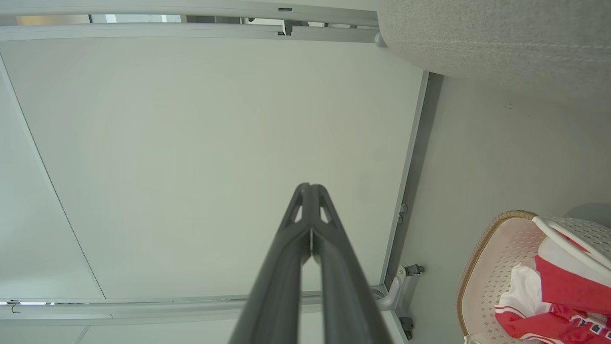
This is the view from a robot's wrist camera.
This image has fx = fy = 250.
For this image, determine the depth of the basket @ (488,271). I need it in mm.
448 millimetres
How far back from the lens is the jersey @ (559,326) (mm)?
358 millimetres
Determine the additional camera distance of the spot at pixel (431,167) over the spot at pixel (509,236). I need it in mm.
406 millimetres
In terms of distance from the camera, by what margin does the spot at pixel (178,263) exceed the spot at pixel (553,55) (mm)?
779 millimetres
